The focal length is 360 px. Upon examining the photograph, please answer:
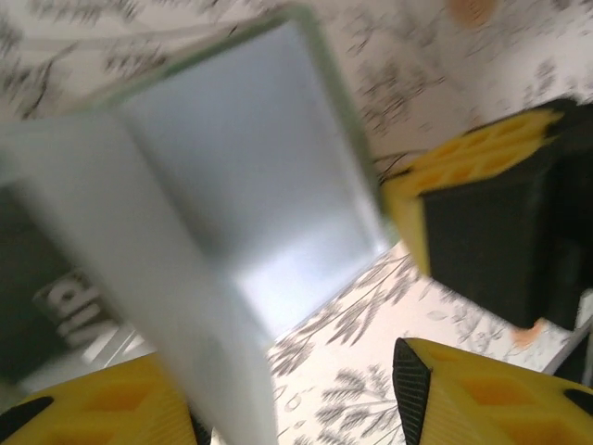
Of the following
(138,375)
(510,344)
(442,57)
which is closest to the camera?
(138,375)

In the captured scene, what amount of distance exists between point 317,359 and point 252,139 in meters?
0.10

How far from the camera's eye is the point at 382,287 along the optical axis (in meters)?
0.17

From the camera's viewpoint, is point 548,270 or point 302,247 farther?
point 302,247

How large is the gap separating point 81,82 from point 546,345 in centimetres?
30.8

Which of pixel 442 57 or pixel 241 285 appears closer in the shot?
pixel 241 285

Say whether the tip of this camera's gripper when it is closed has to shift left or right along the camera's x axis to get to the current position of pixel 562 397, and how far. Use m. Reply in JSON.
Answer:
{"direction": "right", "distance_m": 0.043}

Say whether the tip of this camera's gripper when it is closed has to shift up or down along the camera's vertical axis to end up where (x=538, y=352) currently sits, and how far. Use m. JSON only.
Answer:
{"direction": "down", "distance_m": 0.056}

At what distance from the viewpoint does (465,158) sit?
0.12 m

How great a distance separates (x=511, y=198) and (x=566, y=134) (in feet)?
0.08

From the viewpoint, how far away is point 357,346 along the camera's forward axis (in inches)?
6.58

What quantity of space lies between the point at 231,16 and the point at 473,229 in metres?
0.10

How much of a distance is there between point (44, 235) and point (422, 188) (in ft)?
0.37

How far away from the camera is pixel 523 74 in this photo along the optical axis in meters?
0.19

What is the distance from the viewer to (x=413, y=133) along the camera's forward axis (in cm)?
16.2

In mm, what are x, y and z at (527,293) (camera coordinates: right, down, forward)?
(68, 21, 107)

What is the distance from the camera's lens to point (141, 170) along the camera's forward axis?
0.10 meters

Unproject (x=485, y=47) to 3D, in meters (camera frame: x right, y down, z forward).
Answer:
(0.092, -0.086, 0.176)

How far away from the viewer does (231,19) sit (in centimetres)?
11.7

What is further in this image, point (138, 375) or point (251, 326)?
point (251, 326)

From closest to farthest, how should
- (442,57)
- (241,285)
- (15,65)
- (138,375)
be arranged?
(138,375) < (15,65) < (241,285) < (442,57)

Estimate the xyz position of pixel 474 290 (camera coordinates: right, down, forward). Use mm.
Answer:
(59, 23, 120)

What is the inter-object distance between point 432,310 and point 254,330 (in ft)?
0.34

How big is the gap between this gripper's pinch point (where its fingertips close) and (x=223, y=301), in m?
0.04

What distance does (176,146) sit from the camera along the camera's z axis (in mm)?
109

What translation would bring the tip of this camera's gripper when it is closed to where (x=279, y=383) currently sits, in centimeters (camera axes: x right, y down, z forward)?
(-1.0, 3.2, 5.6)

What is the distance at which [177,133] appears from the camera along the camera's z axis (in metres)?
0.11
